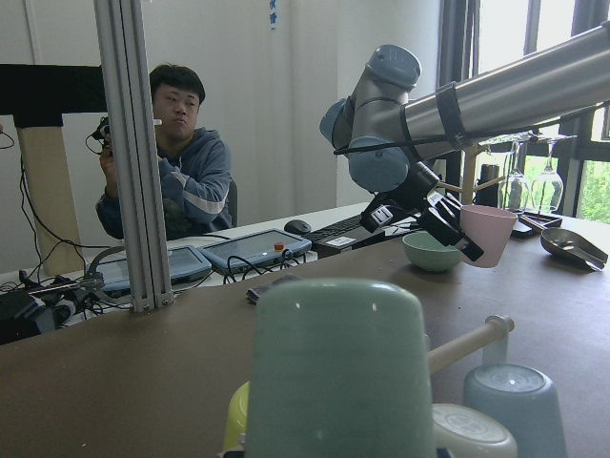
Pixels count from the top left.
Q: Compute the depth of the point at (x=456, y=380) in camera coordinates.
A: 567 mm
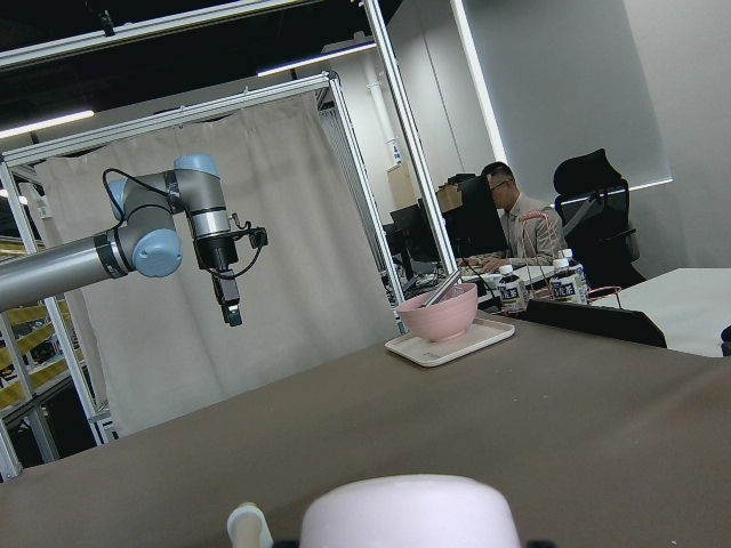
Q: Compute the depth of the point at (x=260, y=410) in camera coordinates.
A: 1129 mm
